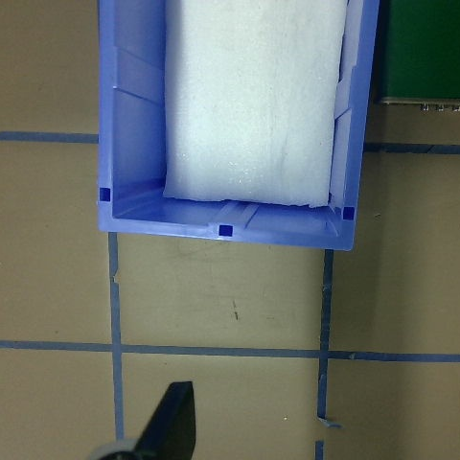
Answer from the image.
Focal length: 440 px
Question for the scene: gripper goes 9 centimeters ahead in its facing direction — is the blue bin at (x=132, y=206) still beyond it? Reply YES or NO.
YES
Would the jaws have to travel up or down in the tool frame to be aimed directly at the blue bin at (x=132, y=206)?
up
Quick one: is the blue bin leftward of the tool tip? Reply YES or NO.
YES
